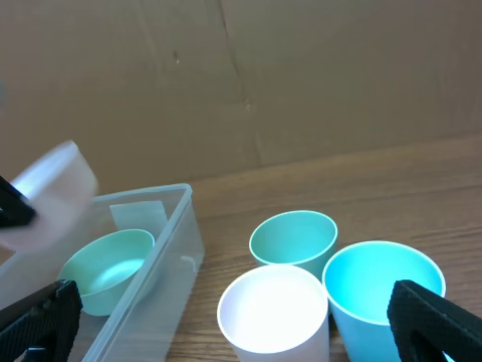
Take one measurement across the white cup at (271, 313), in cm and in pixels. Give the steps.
Physical span ~ 7.4 cm
Edge pixels: (217, 313), (326, 313)
Apparent span = 326 - 217 = 109 px
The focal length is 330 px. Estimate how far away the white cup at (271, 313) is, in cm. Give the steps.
Depth = focal length * physical span / apparent span = 330 * 7.4 / 109 = 22.4 cm
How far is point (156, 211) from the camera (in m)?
0.435
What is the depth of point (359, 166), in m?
0.547
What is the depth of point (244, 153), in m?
0.636
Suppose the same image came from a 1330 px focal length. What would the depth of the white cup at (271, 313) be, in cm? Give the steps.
Depth = focal length * physical span / apparent span = 1330 * 7.4 / 109 = 90.3 cm
